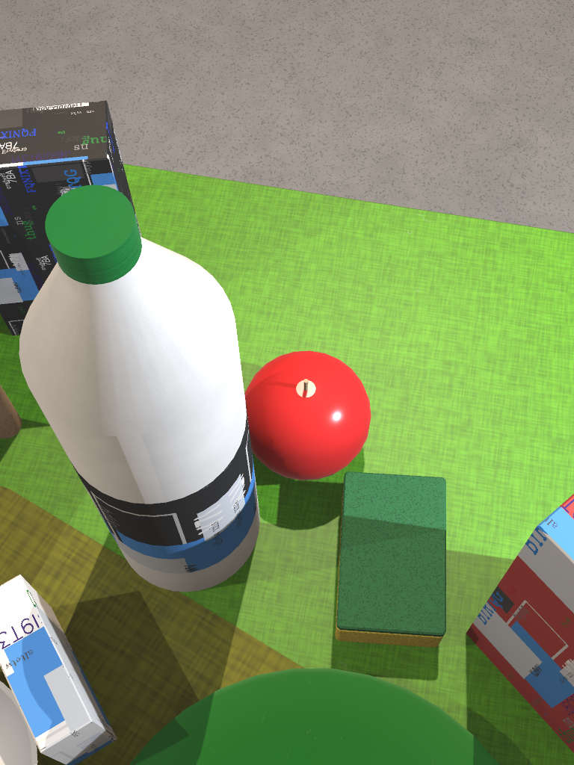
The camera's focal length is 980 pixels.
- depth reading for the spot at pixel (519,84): 76.1 inches
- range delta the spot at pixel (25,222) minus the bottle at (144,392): 7.5 inches
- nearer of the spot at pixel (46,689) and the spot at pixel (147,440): the spot at pixel (147,440)
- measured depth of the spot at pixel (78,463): 17.0 inches
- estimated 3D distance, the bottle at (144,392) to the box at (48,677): 8.0 inches
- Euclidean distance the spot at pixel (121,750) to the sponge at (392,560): 7.3 inches
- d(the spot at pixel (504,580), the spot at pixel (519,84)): 65.2 inches
